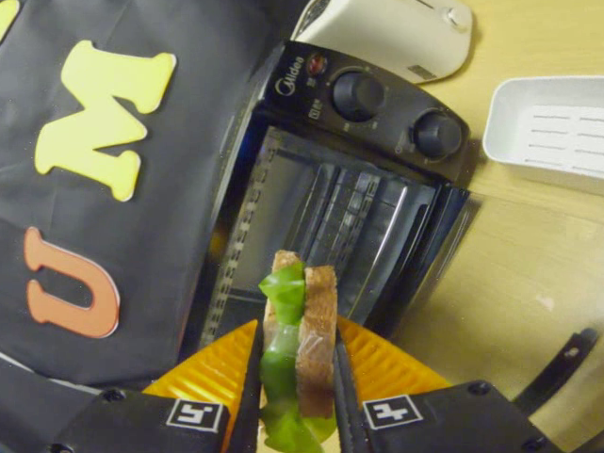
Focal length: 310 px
[request] For this image, determine the depth of the surface at (461, 319). Answer in centimeters.
[reply] 20.8 cm.
[request] Compare the surface at (37, 257) with the sandwich at (299, 345): which one is closer to the camera?
[reply] The sandwich at (299, 345).
[request] I'd like to know the distance between the surface at (37, 257) and the sandwich at (299, 345). Answer in centimeters.
[reply] 77.9 cm.
